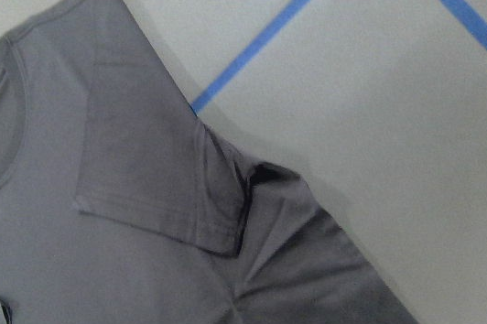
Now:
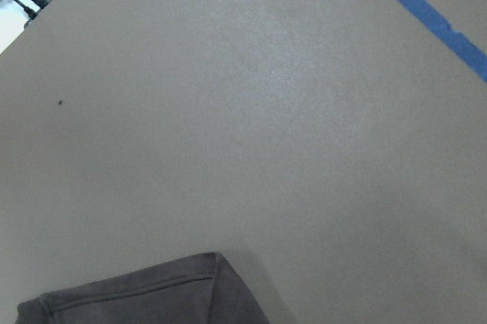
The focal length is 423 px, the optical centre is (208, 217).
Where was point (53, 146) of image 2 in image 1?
out of view
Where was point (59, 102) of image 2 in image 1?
out of view
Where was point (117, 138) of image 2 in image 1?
out of view
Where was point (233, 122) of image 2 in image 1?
out of view
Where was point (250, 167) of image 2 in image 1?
out of view
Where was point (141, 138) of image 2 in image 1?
out of view
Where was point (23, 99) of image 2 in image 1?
out of view
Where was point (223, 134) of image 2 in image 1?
out of view
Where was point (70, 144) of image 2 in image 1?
out of view
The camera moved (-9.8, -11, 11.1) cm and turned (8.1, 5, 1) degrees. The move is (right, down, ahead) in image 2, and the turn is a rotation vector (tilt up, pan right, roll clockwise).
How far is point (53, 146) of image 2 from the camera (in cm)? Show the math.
In image 1: out of view, so can't triangulate
Estimated depth ≈ 31.5 cm
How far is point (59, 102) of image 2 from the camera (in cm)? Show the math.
In image 1: out of view, so can't triangulate
Estimated depth ≈ 31.8 cm
